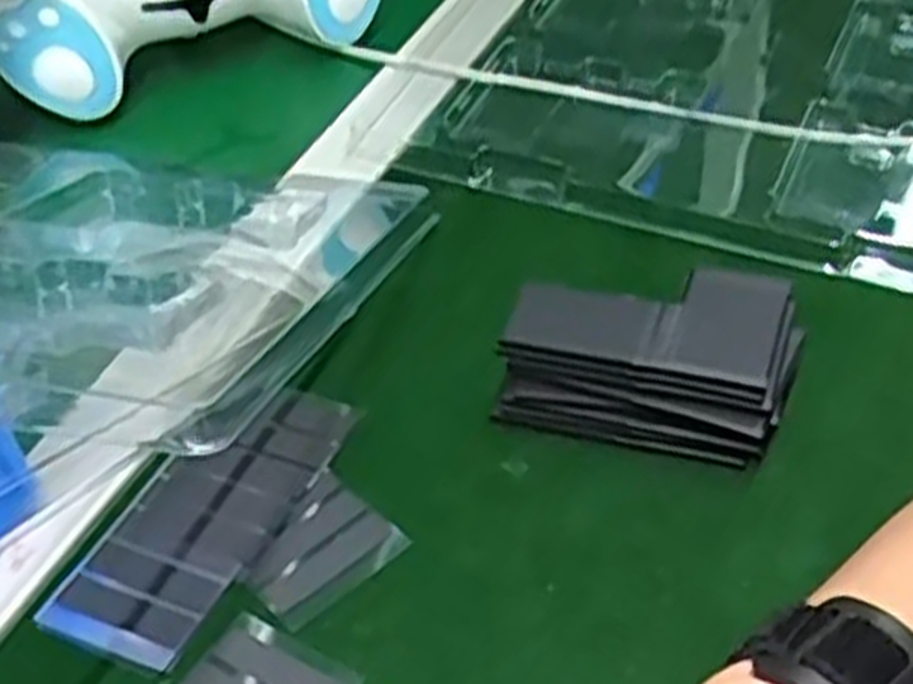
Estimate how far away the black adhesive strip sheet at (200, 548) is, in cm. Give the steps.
Opposite edges: (67, 641), (360, 413)
True size ≈ 13.0 cm
Size in the image = √((360 - 67)² + (641 - 413)²) = 371 px
Focal length ≈ 1150 px
Depth = focal length × true size / size in the image = 1150 × 13.0 / 371 = 40.3 cm
